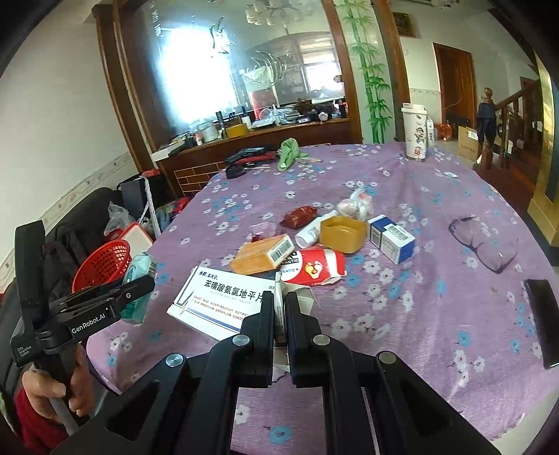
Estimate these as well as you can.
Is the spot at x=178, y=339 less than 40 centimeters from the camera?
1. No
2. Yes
2. Yes

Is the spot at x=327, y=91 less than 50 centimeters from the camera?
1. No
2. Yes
1. No

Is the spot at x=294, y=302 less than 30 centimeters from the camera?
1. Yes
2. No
1. Yes

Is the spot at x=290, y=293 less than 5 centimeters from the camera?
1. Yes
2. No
2. No

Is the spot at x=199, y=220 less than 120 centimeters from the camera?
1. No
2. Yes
2. Yes

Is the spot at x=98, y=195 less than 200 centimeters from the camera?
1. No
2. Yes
2. Yes

